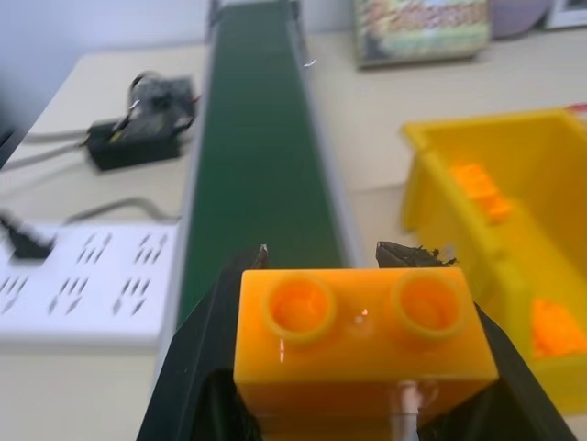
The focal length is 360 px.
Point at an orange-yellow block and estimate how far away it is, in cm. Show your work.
Pixel: (335, 344)
Edge pixels: (235, 346), (486, 342)
Apparent size = √((486 − 235)² + (346 − 342)²) = 251 px
Physical size ≈ 4.1 cm
Distance from the camera = focal length × physical size ÷ apparent size = 360 × 4.1 ÷ 251 = 5.9 cm
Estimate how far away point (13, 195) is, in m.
0.343
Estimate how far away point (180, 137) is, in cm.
37.1
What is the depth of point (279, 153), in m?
0.241
